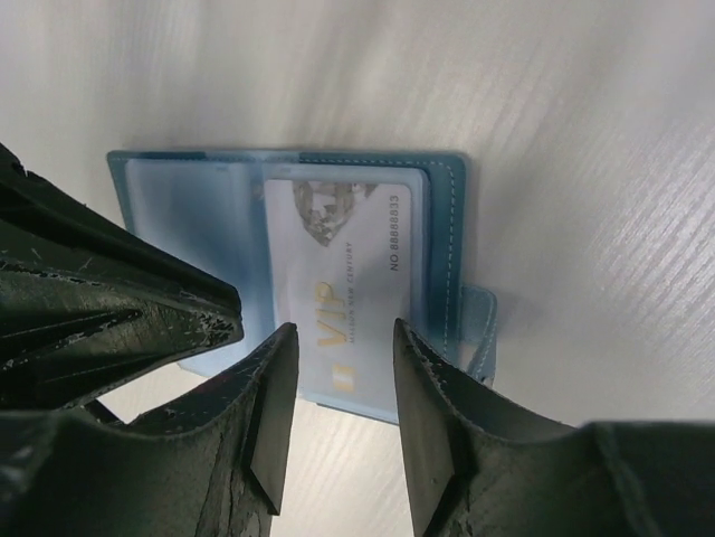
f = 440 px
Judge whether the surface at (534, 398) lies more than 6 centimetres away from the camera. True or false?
true

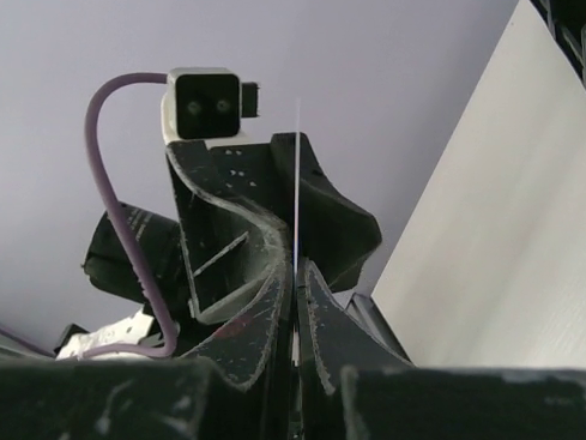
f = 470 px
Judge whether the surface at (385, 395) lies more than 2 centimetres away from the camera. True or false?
true

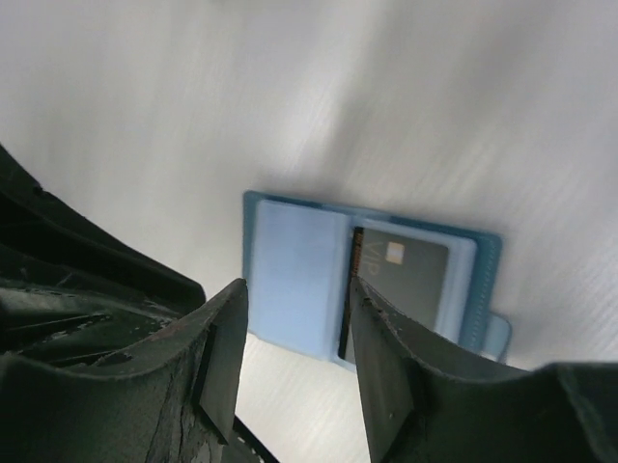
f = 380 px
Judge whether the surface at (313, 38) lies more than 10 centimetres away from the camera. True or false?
true

